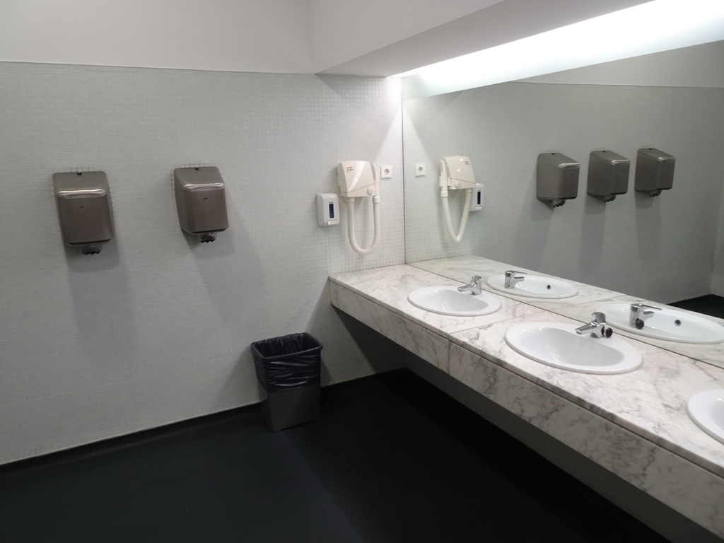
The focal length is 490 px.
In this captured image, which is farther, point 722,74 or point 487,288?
point 487,288

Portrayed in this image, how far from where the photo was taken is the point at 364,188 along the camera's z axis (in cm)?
300

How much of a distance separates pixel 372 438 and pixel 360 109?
6.35ft

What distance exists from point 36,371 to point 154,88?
155cm

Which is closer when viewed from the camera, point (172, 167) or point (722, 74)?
point (722, 74)

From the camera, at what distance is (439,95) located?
114 inches

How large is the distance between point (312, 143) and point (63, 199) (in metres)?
1.34

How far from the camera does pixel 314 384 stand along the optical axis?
9.36 ft

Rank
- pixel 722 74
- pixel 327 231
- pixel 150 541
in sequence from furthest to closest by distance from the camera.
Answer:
1. pixel 327 231
2. pixel 150 541
3. pixel 722 74

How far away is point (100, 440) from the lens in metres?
2.70

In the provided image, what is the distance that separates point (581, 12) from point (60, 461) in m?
3.16

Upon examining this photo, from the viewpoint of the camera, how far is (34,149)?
7.63ft

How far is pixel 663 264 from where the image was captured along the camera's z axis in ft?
6.29

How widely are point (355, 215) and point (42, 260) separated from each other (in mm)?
1713

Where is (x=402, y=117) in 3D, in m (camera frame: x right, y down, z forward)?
(0.26, -0.99, 3.17)

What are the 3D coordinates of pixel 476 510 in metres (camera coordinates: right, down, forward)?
(0.49, 1.03, 2.13)

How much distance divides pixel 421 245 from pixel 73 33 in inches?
86.5

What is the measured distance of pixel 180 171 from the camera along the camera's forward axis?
102 inches

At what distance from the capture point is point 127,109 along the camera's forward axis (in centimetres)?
247

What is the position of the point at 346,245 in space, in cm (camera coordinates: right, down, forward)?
(-10, -16, 316)

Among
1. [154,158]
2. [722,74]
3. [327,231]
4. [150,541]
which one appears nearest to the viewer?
[722,74]

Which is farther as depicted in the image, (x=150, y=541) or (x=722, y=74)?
(x=150, y=541)

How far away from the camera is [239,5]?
261 cm
